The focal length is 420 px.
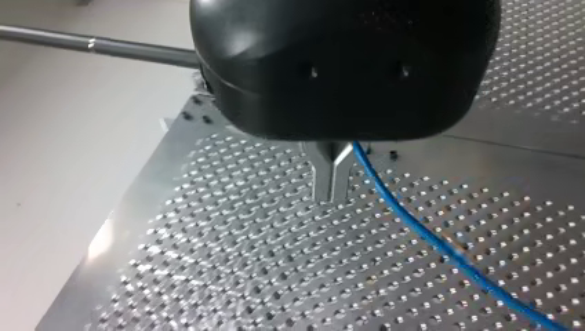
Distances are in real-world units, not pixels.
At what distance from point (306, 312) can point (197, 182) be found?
199mm

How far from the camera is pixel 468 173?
1.490 feet

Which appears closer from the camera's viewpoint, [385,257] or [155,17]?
[385,257]

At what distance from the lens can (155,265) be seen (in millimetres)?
426

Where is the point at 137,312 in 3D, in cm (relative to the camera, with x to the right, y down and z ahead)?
(-15.1, 12.7, 39.9)

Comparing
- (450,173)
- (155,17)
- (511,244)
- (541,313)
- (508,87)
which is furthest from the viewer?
(155,17)

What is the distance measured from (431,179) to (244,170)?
209 millimetres

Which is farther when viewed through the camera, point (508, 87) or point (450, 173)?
point (508, 87)

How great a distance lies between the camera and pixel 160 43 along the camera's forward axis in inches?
28.13

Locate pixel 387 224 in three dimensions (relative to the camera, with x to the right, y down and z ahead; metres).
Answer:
(0.092, 0.047, 0.428)

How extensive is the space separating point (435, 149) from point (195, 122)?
0.300m

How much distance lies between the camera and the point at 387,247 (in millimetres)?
411

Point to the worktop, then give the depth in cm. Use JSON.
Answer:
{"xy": [242, 262], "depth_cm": 41.8}

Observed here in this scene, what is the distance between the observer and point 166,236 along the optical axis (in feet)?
1.462

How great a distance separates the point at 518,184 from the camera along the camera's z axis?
439 mm

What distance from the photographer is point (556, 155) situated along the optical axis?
17.98 inches

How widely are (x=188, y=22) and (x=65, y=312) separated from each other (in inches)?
20.52

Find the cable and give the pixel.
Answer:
(442, 250)

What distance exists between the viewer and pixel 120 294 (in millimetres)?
411
